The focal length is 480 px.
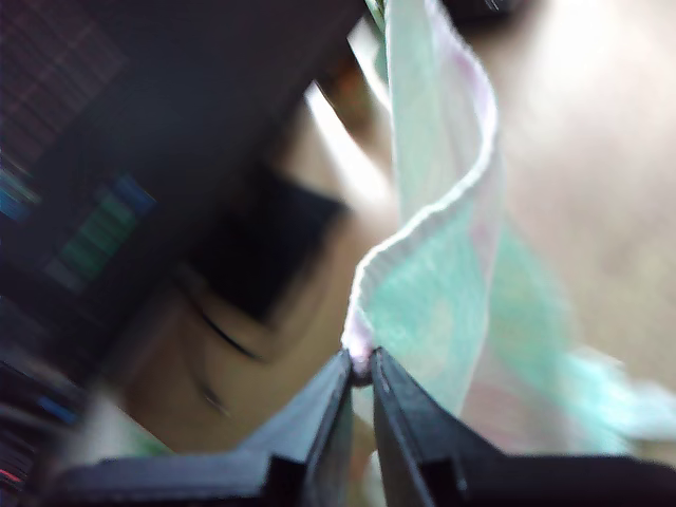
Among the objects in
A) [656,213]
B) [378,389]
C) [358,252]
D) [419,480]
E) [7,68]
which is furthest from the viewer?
[358,252]

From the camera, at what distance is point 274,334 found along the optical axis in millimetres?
518

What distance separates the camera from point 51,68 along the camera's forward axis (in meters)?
0.368

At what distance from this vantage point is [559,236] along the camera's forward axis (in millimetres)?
456

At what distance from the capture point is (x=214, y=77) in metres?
0.466

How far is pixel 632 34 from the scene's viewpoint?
21.44 inches

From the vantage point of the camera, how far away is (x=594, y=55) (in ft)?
1.802

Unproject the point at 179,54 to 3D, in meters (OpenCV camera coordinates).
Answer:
(-0.150, -0.185, 0.434)

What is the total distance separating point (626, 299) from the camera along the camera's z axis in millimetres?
407

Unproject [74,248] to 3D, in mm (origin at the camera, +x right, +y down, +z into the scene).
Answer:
(-238, -9, 423)

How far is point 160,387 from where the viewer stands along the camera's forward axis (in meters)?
0.541

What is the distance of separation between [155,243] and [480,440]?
45.3 centimetres

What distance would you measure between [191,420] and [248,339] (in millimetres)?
100

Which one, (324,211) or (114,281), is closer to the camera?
(114,281)

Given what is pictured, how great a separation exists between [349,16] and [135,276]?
37.8 cm

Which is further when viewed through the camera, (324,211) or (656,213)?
(324,211)

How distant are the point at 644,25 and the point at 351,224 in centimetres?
40.4
